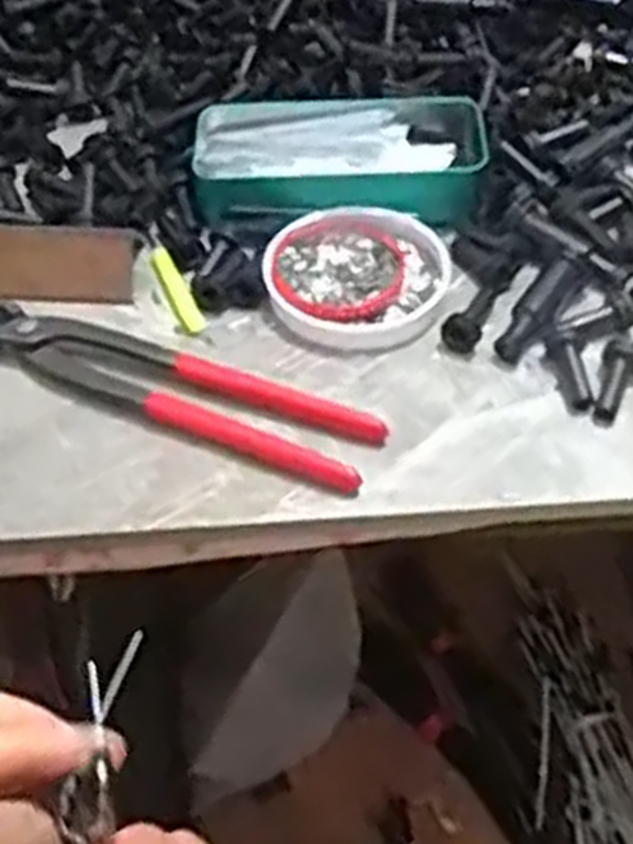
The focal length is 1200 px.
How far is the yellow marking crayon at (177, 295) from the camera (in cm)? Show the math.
Edges: (154, 244), (198, 335)
Real size ≈ 5.0 cm
Size in the image = √((198 - 154)² + (335 - 244)²) = 101 px
Distance = focal length · real size / size in the image = 1200 · 5.0 / 101 = 59.4 cm
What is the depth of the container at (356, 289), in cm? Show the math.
Edges: (262, 277), (453, 277)
Real size ≈ 9.4 cm
Size in the image = 453 - 262 = 191 px
Distance = focal length · real size / size in the image = 1200 · 9.4 / 191 = 59.1 cm
